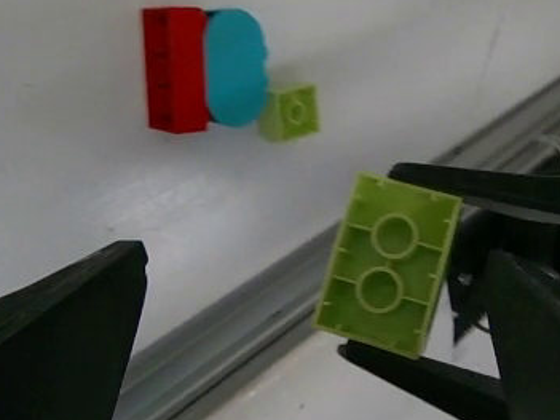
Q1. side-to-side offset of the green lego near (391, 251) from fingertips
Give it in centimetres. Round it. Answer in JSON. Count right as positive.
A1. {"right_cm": 2}

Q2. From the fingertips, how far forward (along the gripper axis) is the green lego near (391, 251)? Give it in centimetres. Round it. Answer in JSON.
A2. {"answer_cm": 2}

